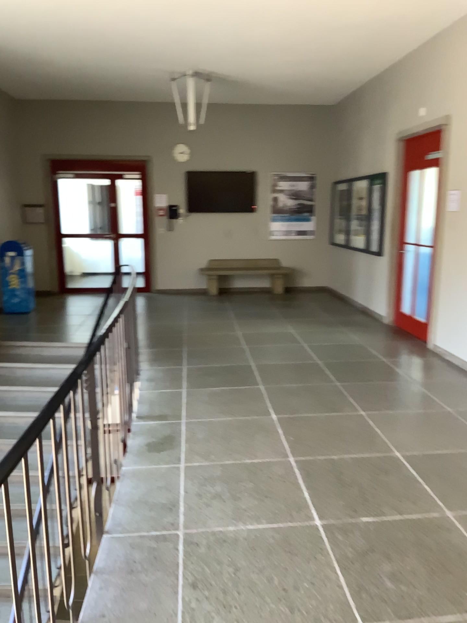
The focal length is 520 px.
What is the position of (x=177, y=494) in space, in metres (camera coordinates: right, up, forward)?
(-0.30, -1.05, 2.88)

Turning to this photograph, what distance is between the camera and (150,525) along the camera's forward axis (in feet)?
8.50

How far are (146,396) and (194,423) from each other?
2.16ft

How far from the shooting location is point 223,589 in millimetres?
2162

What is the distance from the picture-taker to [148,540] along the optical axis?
2.48 metres

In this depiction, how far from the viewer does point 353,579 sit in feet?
7.25

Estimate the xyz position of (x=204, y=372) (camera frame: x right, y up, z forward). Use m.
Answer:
(-0.26, -0.63, 4.89)

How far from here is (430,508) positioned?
107 inches

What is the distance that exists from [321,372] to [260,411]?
108 cm

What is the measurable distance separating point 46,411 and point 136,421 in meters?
2.05

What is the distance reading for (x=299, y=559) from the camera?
2336 millimetres

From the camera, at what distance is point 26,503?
1.68 metres

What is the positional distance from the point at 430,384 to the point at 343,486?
203 centimetres

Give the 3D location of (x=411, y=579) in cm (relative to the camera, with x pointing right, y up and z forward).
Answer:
(76, -117, 221)

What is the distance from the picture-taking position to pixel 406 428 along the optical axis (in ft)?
12.1

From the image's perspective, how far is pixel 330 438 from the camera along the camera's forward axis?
354 centimetres

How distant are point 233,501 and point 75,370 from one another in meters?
1.18
